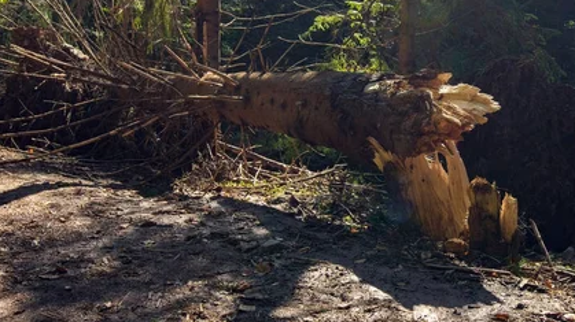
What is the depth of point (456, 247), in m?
5.152
